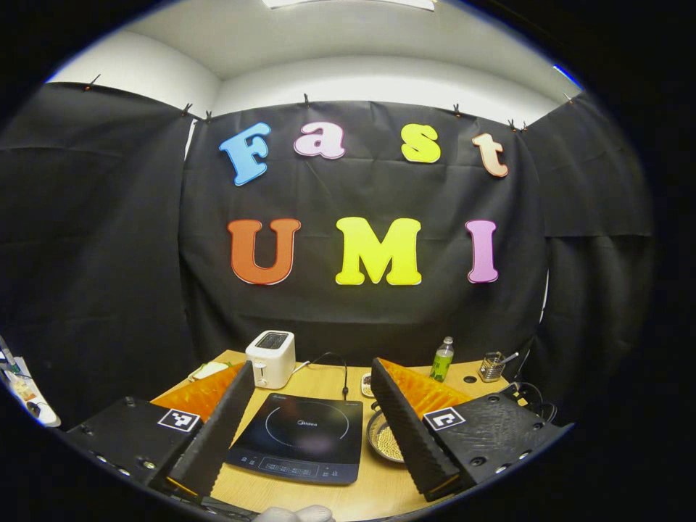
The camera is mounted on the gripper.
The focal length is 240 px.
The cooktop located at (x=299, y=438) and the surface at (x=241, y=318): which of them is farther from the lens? the surface at (x=241, y=318)
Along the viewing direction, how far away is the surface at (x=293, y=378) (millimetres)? 688 millimetres
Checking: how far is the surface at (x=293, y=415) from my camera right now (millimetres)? 441 millimetres
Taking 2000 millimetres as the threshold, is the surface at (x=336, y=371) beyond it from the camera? no
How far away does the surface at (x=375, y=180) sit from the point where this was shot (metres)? 0.912 metres
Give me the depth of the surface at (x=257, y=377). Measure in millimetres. 578 millimetres
